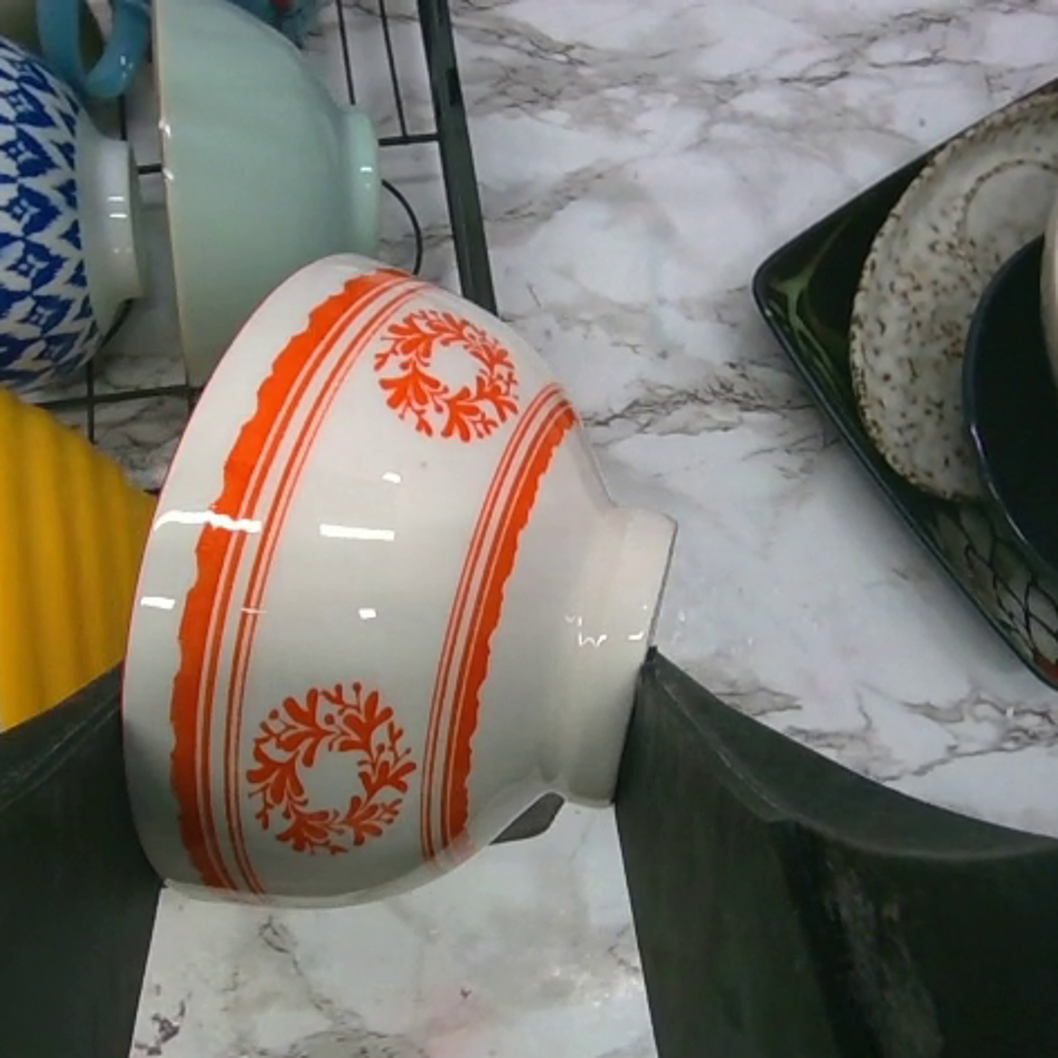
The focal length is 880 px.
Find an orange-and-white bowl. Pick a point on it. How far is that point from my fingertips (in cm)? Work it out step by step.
Where the fingertips would meet: pixel (399, 658), depth ≈ 14.9 cm
Orange-and-white bowl: pixel (397, 593), depth ≈ 10.7 cm
Forward = object depth - fingertip depth = 10.7 - 14.9 = -4.2 cm
Right of the fingertips ≈ 0.1 cm
Down from the fingertips ≈ -1.3 cm
Straight-line distance = √(forward² + right² + down²) = √((-4.2)² + 0.1² + (-1.3)²) = 4.4 cm
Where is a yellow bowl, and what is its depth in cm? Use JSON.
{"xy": [63, 520], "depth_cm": 21.2}
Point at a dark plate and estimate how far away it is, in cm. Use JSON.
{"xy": [1038, 475], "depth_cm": 28.7}
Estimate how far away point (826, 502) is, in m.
0.335
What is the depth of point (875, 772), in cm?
31.6
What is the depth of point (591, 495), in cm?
12.7
